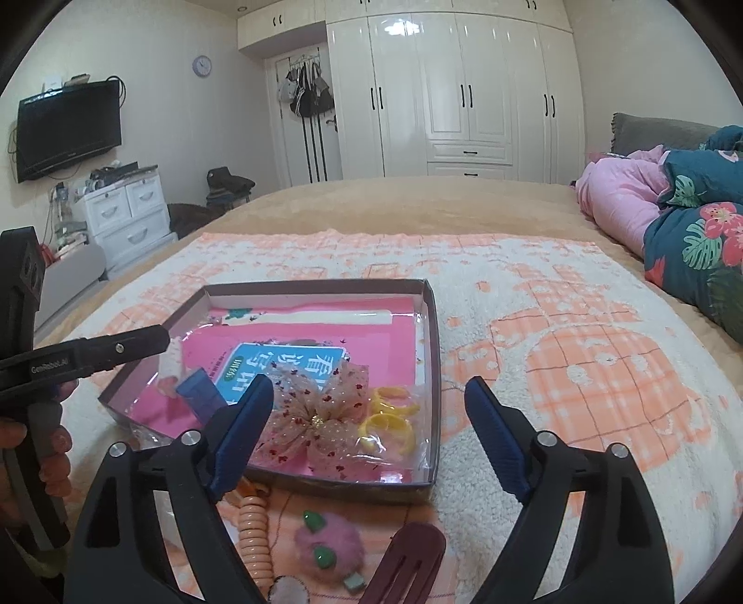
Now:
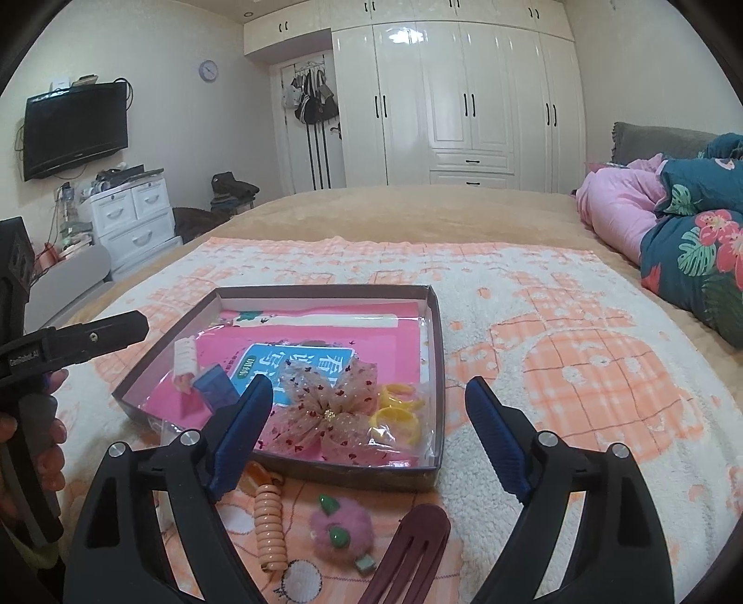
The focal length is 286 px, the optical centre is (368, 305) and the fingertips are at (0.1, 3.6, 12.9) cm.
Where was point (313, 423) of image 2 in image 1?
[299, 431]
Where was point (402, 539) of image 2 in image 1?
[393, 557]
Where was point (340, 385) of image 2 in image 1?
[327, 390]
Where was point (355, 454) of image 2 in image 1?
[343, 466]
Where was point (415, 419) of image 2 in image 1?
[409, 426]
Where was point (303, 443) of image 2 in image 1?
[288, 452]
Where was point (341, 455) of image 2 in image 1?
[328, 467]
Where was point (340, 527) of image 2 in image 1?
[325, 547]
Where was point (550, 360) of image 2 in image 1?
[554, 358]
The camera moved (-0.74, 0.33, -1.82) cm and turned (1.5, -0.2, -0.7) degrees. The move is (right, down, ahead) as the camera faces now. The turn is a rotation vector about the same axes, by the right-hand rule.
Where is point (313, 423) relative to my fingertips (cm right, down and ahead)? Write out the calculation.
Match in image 1: (299, 431)
Lens distortion: too large to triangulate
Depth ≈ 18.8 cm
Right of the camera ≈ -3.9 cm
Down from the camera ≈ 8.4 cm
From the fingertips = (right, down, depth) - fingertips = (-3.9, 8.4, 18.8) - (0.1, 3.6, 12.9) = (-4.0, 4.8, 5.9) cm
Between the fingers? no
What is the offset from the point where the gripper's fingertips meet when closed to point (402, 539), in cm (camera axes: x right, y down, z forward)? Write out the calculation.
Match in image 1: (393, 557)
Lens distortion: too large to triangulate
Depth ≈ 11.9 cm
Right of the camera ≈ 1.9 cm
Down from the camera ≈ 13.1 cm
From the fingertips = (right, down, depth) - fingertips = (1.9, 13.1, 11.9) - (0.1, 3.6, 12.9) = (1.8, 9.5, -1.0) cm
Between the fingers? no
